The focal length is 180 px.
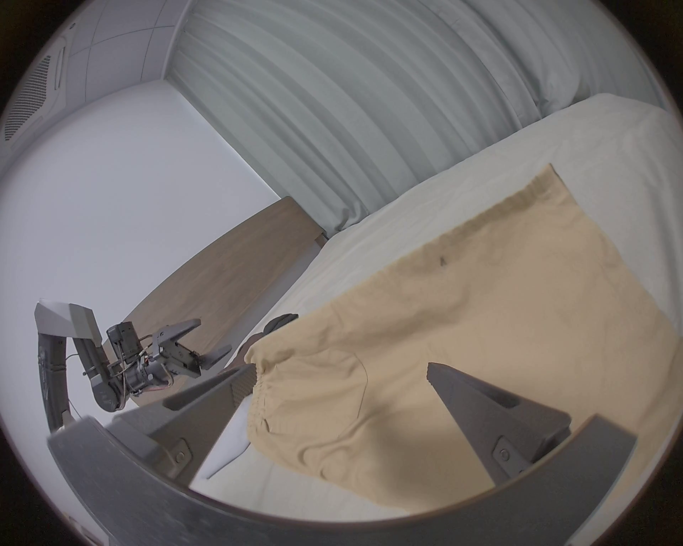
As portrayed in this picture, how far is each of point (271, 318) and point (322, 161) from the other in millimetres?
967

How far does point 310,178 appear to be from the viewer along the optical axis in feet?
3.72

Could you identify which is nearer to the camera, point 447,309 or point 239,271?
point 447,309

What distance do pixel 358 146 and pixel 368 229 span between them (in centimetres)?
49.9

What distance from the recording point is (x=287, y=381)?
24.3cm

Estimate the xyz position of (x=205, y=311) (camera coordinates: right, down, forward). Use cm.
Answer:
(-64.4, 18.2, 74.4)

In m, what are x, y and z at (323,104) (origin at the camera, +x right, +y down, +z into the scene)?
(-0.092, -0.913, 0.778)

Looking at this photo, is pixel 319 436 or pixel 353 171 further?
pixel 353 171

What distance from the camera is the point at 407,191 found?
0.93 metres

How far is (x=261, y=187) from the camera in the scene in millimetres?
1253

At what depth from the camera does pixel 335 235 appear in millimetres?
1305

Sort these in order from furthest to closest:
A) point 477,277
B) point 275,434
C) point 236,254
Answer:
point 236,254, point 275,434, point 477,277

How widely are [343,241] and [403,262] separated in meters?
0.85

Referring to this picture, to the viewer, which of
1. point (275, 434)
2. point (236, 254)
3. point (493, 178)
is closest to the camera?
point (275, 434)

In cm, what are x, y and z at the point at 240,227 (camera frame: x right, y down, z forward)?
(-59.8, -27.5, 100.1)

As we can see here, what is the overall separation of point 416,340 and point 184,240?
116.0cm

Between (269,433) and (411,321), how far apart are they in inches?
9.14

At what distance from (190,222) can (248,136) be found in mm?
737

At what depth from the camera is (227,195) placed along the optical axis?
105.5 centimetres

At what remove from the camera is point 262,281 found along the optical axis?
38.74 inches

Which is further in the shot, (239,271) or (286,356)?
(239,271)

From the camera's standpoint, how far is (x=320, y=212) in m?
1.25

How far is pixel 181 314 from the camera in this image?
2.211 feet
